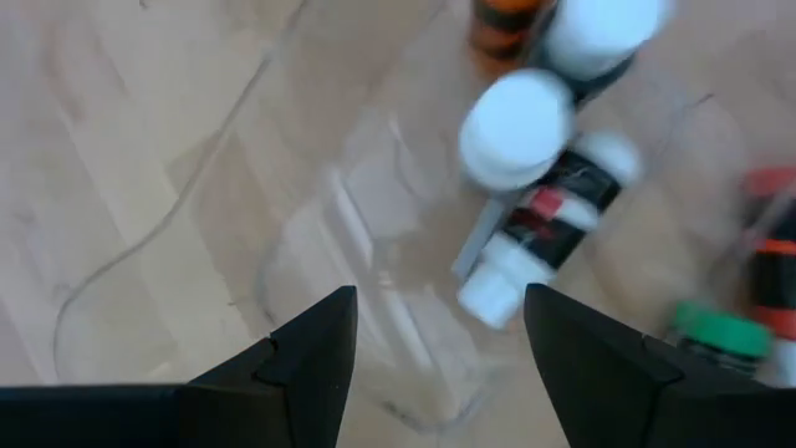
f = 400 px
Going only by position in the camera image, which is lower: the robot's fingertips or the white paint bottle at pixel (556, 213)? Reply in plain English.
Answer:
The robot's fingertips are lower in the camera image.
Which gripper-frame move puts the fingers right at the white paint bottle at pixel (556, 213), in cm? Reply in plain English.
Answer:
To get to the white paint bottle at pixel (556, 213): 5.6 centimetres to the right, 0.3 centimetres up and 6.7 centimetres forward.
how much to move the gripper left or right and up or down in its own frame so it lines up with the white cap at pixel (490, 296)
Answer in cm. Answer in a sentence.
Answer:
To center the white cap at pixel (490, 296) on the tool axis, the gripper moves 2.9 centimetres to the right and 3.3 centimetres down.
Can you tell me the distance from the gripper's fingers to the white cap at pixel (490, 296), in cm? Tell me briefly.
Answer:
Approximately 7.3 centimetres.
